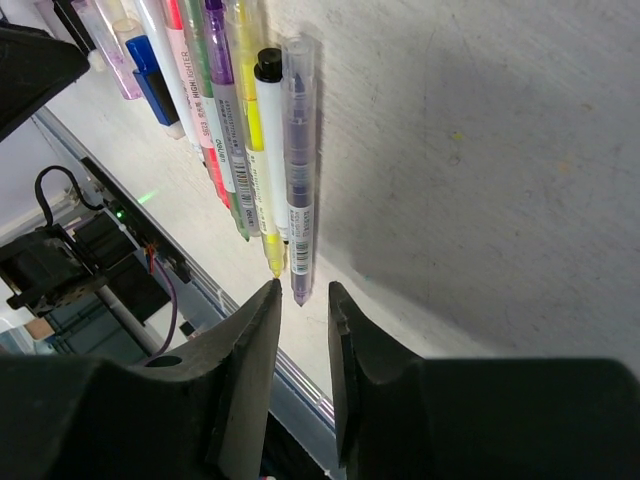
Input: Which is further off, the spot at (88, 118) or the spot at (540, 81)? Format: JSON
Output: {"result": "spot at (88, 118)"}
Input: Is the spot at (531, 286) more in the foreground than the spot at (549, 368)? Format: JSON
Output: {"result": false}
Input: What's the distance from my viewpoint to the spot at (577, 297) (inches)? Format: JSON
Output: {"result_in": 3.4}
Input: Give me the direct distance from the spot at (549, 368) to the spot at (577, 297). (in inches) Format: JSON
Output: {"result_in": 2.5}
Input: Between the spot at (33, 134) and the spot at (469, 180), which is nearer the lens? Format: JSON
Output: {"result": "spot at (469, 180)"}
Input: how far is the spot at (33, 134) from the spot at (531, 286) in real life
(in inches) Format: JSON
Output: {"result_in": 31.1}
Input: Based on this photo, what's the distance between the spot at (88, 118) and the spot at (540, 81) (inches)? Format: JSON
Output: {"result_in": 14.3}
